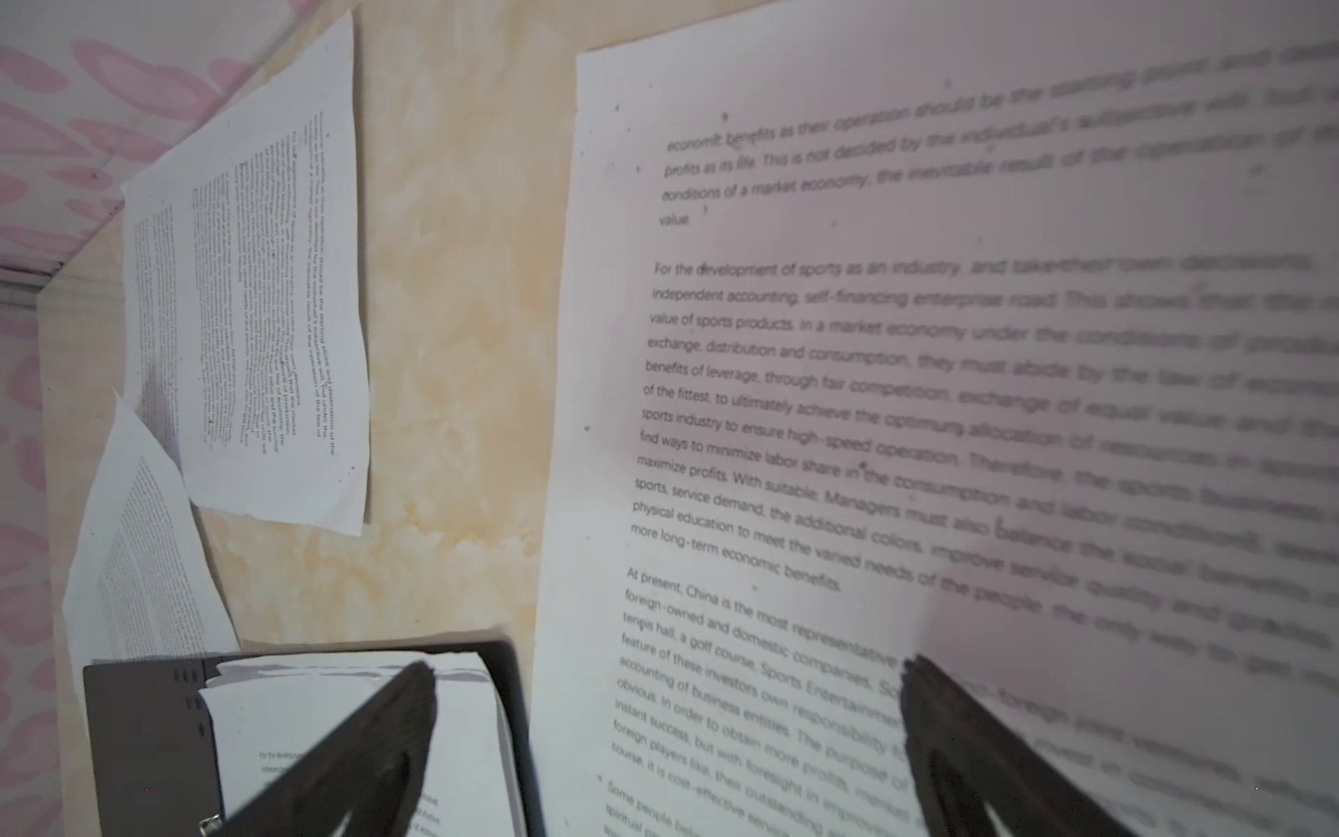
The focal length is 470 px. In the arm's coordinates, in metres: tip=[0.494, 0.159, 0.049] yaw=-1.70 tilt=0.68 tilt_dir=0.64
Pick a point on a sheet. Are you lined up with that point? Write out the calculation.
Sheet: pixel (244, 329)
Going straight down, the gripper lands at: (726, 620)
Offset right in the image ≈ -0.274 m
Offset up in the image ≈ 0.097 m
Image right, in the arm's axes = (cos(yaw), sin(yaw)) = (cos(-1.70), sin(-1.70)) = (-0.129, -0.992)
Image up, in the arm's axes = (-sin(yaw), cos(yaw)) = (0.992, -0.129)
Move = offset right * image right + offset up * image up = -0.274 * (-0.129, -0.992) + 0.097 * (0.992, -0.129) = (0.132, 0.259) m
Goal = tip + move = (0.494, 0.159) + (0.132, 0.259) = (0.626, 0.418) m
Length of the move = sqrt(0.132^2 + 0.259^2) = 0.291 m
Lined up (within 0.02 m)? 0.291 >= 0.02, so no
